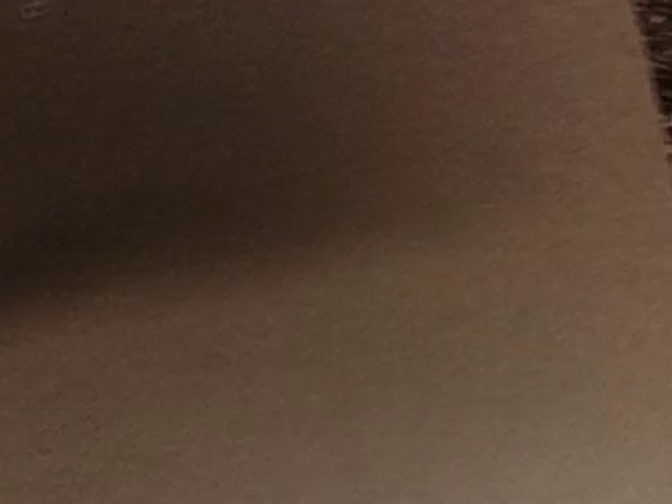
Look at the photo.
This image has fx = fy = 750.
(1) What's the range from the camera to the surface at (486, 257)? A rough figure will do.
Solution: 19 cm
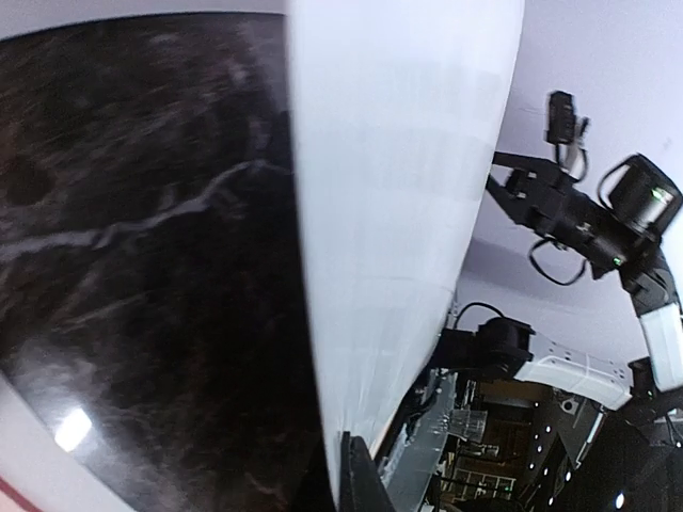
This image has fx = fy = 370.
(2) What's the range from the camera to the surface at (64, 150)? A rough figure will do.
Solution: 10 cm
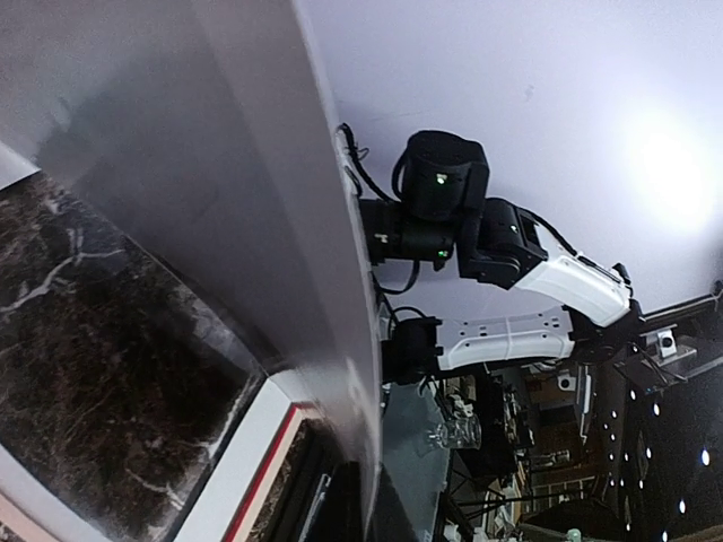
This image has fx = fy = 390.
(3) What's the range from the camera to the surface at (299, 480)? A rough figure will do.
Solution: 42 cm
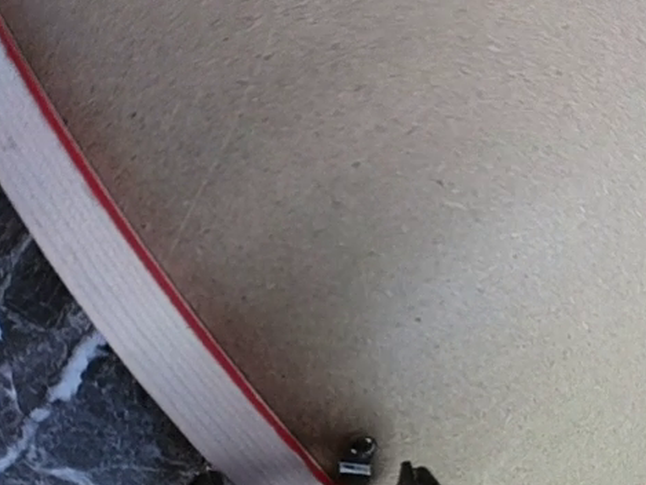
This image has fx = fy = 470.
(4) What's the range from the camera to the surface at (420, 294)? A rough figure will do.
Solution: 10 cm
